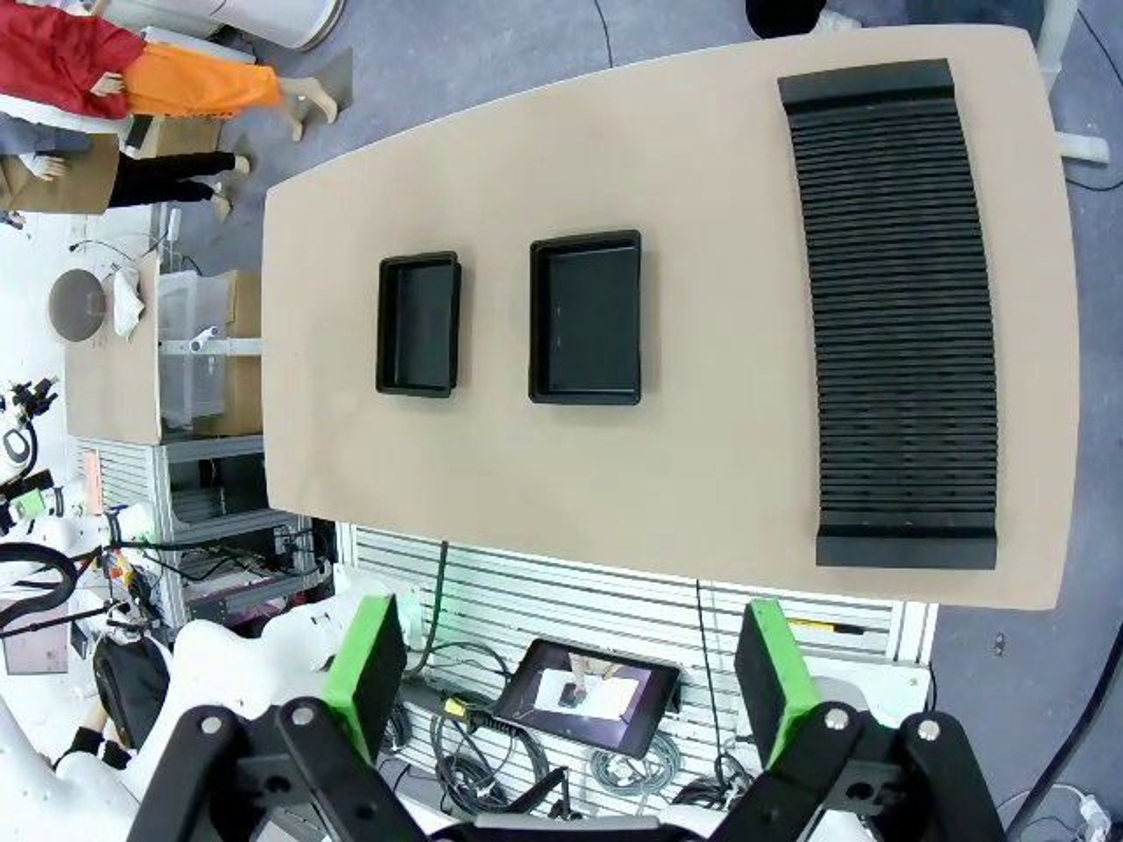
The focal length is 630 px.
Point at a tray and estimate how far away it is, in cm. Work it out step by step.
Position in the image: (583, 276)
Endpoints: (530, 317), (639, 317)
Apparent size = 639 - 530 = 109 px
True size: about 12.8 cm
Distance = focal length * true size / apparent size = 630 * 12.8 / 109 = 74.0 cm
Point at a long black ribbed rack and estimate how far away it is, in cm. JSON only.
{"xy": [886, 188], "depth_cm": 51.5}
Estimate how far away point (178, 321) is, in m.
1.853
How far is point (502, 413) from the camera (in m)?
0.789
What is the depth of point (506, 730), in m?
0.992
